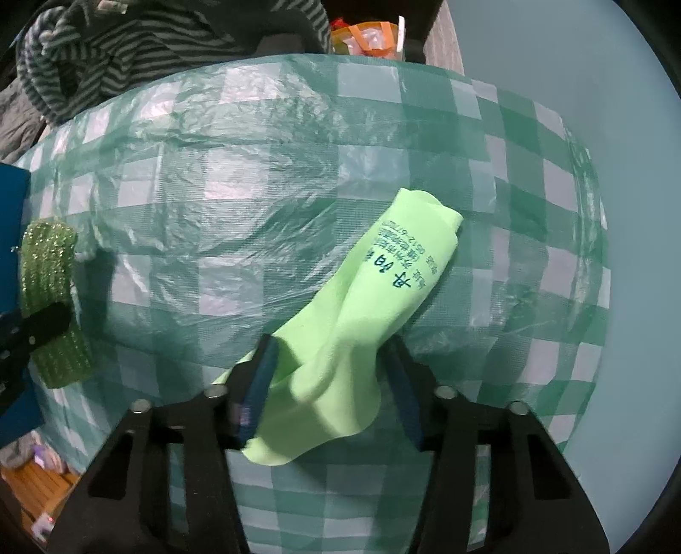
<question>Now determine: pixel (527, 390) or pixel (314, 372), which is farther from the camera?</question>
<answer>The more distant is pixel (527, 390).</answer>
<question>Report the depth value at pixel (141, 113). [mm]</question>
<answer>Maybe 119 mm.</answer>
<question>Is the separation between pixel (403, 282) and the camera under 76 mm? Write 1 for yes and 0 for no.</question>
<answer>0</answer>
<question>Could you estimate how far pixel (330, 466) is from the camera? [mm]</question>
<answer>That's 125 mm.</answer>
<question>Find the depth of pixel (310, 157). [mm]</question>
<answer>About 121 mm from the camera.</answer>
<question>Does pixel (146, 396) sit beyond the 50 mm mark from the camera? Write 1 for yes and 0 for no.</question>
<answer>1</answer>
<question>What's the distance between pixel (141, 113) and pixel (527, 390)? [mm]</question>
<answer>~315 mm</answer>
